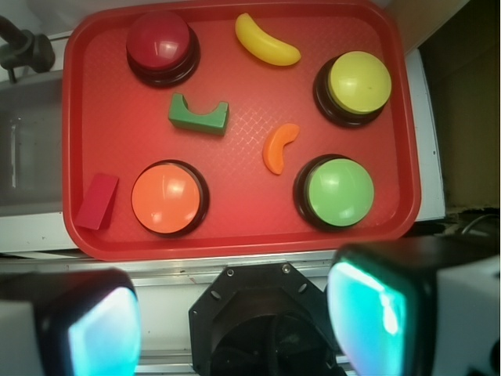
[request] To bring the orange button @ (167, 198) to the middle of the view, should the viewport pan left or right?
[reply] Left.
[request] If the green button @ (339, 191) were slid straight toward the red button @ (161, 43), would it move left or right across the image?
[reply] Left.
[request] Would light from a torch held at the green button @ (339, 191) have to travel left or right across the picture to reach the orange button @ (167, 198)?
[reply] Left.
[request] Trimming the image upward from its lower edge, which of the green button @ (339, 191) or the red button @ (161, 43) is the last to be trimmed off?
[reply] The red button.
